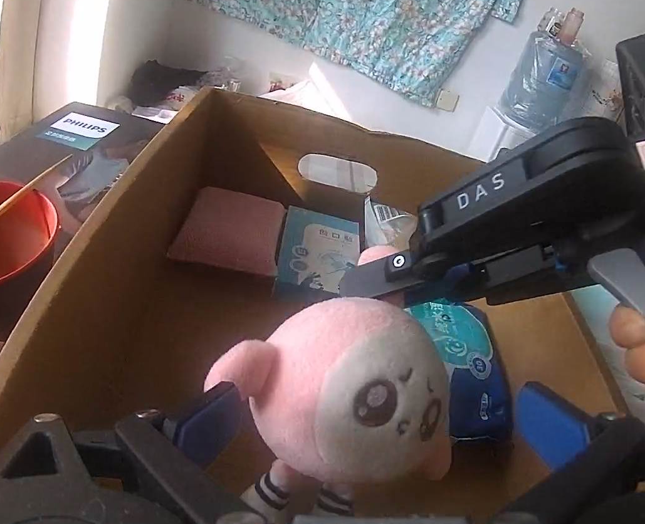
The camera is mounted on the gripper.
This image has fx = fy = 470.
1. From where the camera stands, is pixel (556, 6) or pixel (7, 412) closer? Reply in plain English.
Comparing how far pixel (556, 6) and pixel (7, 412) are from the camera, the nearer is pixel (7, 412).
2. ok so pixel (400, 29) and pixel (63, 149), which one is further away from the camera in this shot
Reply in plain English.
When pixel (400, 29) and pixel (63, 149) are compared by camera distance, the farther is pixel (400, 29).
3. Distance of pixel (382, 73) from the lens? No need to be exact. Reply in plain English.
Pixel (382, 73) has a depth from the camera of 1.9 m.
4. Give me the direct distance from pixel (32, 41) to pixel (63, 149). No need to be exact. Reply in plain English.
Straight-line distance, pixel (32, 41) to pixel (63, 149): 1.2 m.
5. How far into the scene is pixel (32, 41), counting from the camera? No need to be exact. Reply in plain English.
Seen from the camera, pixel (32, 41) lies at a depth of 1.3 m.
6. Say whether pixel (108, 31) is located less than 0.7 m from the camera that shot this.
Nope.
